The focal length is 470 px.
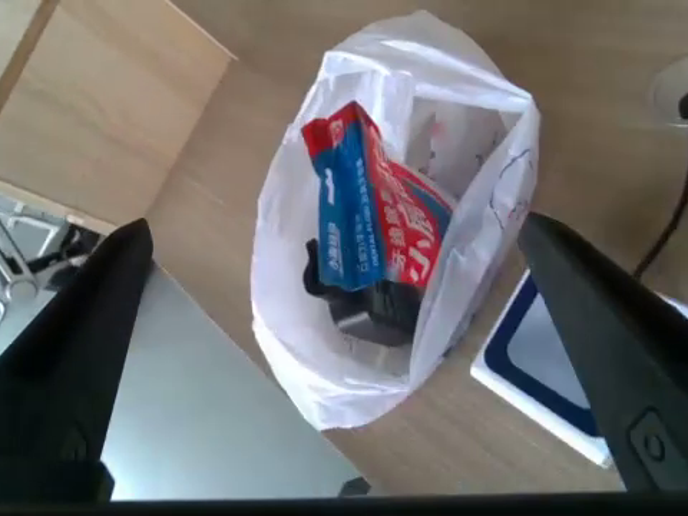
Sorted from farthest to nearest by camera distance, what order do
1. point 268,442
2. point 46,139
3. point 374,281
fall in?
point 268,442 > point 46,139 > point 374,281

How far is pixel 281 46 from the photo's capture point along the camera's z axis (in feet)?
2.245

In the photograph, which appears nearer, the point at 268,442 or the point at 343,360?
the point at 343,360

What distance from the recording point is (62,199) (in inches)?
25.06

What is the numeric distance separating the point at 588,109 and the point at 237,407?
4.256 feet

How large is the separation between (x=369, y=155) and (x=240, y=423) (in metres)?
1.250

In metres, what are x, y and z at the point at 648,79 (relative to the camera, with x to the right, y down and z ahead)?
(0.247, -0.146, 0.404)

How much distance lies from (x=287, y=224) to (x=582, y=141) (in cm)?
27.9

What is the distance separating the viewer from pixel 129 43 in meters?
0.605

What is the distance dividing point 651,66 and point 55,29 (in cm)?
63.4

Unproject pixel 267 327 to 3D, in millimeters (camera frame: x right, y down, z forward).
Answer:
(-67, 60, 401)

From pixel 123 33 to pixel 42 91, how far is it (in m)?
0.131

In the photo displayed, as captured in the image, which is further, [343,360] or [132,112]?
[132,112]

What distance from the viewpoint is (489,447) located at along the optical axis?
1.225 ft

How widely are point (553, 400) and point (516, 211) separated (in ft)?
0.516

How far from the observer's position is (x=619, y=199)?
38.5cm

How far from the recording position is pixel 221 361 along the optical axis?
1532mm

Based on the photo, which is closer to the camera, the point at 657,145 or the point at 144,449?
the point at 657,145

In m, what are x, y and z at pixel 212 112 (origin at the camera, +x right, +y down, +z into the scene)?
(-0.208, -0.231, 0.721)

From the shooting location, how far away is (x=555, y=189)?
413mm

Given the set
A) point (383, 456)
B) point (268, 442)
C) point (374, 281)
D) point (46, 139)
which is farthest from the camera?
point (268, 442)

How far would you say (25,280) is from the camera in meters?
1.619

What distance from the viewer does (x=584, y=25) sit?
0.447 m
